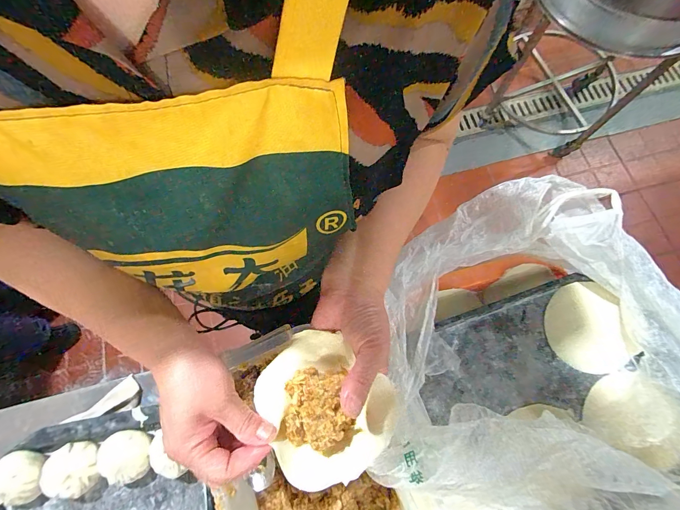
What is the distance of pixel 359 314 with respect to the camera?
0.284m

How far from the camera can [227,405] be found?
0.259 meters

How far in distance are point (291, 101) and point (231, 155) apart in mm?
50

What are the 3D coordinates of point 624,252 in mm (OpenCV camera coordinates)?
(350, -3, 388)

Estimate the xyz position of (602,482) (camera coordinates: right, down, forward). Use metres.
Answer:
(0.279, 0.241, 0.336)

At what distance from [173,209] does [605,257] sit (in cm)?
50.1

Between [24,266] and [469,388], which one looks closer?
[24,266]

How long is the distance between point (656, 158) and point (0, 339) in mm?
2573

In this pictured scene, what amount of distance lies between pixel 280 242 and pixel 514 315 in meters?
0.389

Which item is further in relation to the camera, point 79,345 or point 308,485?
point 79,345

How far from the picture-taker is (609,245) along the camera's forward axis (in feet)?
1.311

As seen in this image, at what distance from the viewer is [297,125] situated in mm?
193

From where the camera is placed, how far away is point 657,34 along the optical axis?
0.920 m

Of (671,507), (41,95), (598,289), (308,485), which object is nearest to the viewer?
(41,95)

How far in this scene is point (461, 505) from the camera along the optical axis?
1.199ft

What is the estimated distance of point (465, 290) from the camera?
19.40 inches

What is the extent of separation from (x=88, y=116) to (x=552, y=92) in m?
1.799

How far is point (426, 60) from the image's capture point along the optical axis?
0.179 m

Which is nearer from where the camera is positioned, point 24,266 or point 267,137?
point 267,137

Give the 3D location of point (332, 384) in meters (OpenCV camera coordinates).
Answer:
(-0.006, 0.110, 0.273)

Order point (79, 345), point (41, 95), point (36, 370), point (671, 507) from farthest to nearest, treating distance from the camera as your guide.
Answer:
1. point (79, 345)
2. point (36, 370)
3. point (671, 507)
4. point (41, 95)

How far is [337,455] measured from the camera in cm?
26.9
